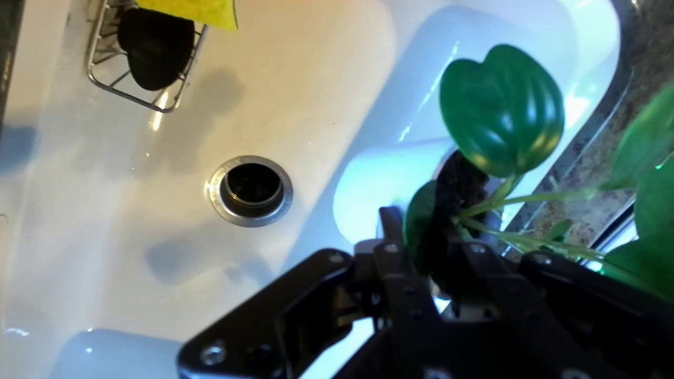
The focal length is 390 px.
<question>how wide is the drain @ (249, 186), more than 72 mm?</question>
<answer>yes</answer>
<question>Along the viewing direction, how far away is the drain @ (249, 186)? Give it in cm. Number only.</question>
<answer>54.5</answer>
